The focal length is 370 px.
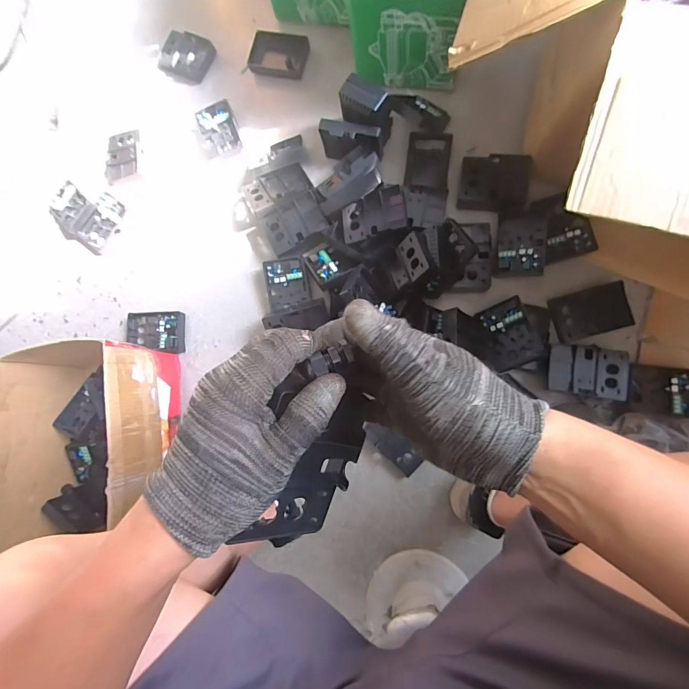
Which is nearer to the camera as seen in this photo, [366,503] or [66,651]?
[66,651]

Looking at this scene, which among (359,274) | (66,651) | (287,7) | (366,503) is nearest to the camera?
(66,651)

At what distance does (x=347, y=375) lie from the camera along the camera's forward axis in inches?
11.79

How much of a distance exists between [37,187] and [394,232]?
32.30 inches

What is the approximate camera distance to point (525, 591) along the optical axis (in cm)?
36.8

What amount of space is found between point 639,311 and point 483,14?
21.73 inches

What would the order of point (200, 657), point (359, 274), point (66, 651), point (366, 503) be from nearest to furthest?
1. point (66, 651)
2. point (200, 657)
3. point (359, 274)
4. point (366, 503)

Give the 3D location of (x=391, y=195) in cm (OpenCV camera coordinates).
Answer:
(8.9, -28.2, 68.8)

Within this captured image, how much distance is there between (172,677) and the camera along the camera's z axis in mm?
290

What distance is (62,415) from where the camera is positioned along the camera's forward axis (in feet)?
2.423

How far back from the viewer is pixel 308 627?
0.408 m

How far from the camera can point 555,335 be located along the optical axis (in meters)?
0.682

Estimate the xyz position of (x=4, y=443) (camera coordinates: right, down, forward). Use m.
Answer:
(-0.585, 0.170, 0.627)

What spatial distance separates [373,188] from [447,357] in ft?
1.802

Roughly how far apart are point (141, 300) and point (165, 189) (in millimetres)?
254

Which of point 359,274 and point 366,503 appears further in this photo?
point 366,503

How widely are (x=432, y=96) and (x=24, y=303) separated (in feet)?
3.397

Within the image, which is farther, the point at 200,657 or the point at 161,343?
the point at 161,343

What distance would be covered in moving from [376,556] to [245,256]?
0.661 m

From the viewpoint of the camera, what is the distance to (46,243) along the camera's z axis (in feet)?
2.788

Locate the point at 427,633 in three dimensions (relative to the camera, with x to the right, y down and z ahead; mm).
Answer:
(90, 313, 396)

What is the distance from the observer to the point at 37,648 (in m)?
0.191

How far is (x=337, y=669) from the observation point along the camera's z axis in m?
0.378
